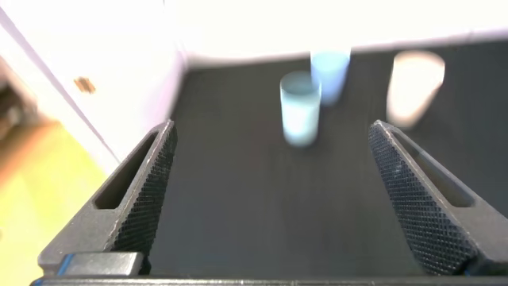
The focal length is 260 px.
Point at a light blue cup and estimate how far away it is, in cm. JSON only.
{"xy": [329, 62], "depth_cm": 52.4}
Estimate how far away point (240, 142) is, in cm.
52.4
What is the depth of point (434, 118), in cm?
49.0
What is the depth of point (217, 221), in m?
0.407
